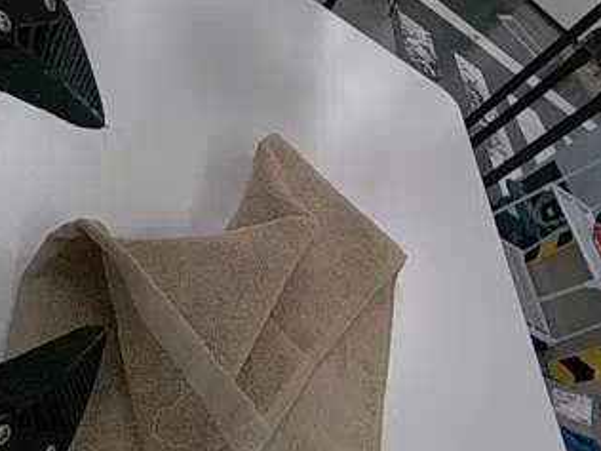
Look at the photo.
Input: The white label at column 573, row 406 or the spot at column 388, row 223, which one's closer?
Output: spot at column 388, row 223
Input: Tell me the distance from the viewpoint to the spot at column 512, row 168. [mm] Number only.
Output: 2175
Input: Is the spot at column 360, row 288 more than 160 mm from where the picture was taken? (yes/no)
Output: Yes
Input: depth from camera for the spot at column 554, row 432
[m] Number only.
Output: 0.428
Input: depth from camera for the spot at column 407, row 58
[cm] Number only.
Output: 341.8
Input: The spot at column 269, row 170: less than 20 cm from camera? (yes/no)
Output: No
